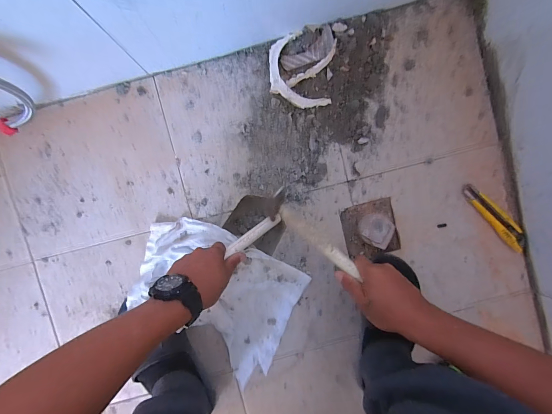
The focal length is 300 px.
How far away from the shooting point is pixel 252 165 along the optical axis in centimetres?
54.9

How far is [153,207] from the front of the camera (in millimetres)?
548

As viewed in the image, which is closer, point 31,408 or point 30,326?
point 31,408

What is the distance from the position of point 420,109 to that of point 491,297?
395 mm

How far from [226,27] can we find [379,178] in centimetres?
38.8

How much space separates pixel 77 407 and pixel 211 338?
0.313m

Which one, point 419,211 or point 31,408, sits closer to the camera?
point 31,408

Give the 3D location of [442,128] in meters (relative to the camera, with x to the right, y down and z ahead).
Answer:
(0.318, -0.150, 0.565)

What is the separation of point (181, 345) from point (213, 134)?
38.0 centimetres

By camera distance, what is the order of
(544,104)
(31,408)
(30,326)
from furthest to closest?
(30,326), (544,104), (31,408)

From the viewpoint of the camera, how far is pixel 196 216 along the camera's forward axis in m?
0.554

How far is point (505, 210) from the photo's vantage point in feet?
1.888

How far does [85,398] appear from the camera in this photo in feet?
0.915

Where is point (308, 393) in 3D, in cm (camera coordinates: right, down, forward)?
(6.3, 36.5, 57.7)

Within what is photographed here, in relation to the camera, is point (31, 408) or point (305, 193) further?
point (305, 193)

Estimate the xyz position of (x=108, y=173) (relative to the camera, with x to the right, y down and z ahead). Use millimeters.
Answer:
(-305, -61, 537)

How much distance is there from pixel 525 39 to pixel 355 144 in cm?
31.3

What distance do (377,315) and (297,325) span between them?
19.6 centimetres

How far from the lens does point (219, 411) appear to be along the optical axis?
0.577 metres

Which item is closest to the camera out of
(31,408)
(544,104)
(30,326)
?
(31,408)

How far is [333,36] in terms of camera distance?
531mm

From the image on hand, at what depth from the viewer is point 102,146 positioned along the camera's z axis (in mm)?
535

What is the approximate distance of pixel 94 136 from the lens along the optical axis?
53.5 cm
